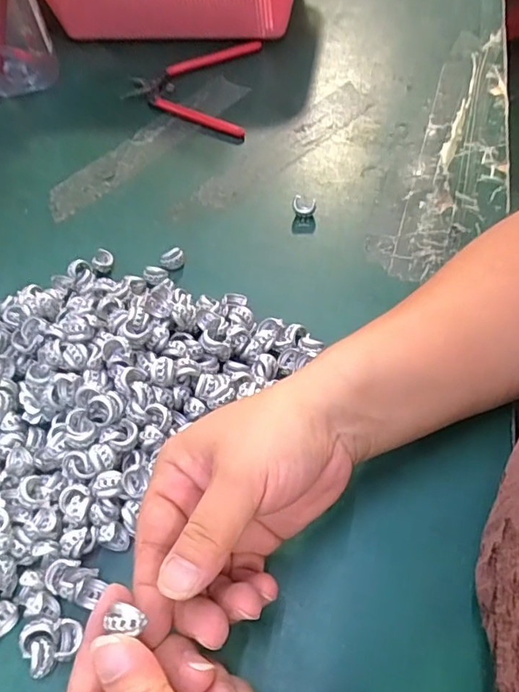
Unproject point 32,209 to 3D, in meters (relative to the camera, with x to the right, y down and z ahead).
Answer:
(-0.191, -0.114, 0.460)

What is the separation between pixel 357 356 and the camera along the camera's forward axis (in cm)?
25.8

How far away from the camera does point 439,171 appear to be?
45.0cm

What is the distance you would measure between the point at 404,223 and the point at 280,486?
0.27 m

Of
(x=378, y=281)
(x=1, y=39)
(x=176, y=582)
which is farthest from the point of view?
(x=1, y=39)

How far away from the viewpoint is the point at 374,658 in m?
0.24

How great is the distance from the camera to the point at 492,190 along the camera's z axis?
43.3 cm

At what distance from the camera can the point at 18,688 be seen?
0.816ft

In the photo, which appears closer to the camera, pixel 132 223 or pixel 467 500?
pixel 467 500

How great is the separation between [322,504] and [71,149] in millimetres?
417

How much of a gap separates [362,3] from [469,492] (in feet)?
1.91

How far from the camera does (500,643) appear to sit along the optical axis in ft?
0.66

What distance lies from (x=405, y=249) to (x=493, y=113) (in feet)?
0.64

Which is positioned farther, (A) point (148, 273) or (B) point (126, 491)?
(A) point (148, 273)

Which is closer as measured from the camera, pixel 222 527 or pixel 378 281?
pixel 222 527

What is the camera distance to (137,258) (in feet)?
1.34

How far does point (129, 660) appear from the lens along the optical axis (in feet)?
0.60

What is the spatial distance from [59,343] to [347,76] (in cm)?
39.3

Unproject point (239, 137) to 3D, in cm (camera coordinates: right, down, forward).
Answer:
(-1.8, -18.6, 49.6)

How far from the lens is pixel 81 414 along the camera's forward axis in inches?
12.07

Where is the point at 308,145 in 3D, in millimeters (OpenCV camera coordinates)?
(43, -174, 480)

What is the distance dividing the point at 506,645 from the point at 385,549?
0.278 feet

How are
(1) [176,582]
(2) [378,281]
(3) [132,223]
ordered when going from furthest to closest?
(3) [132,223] → (2) [378,281] → (1) [176,582]
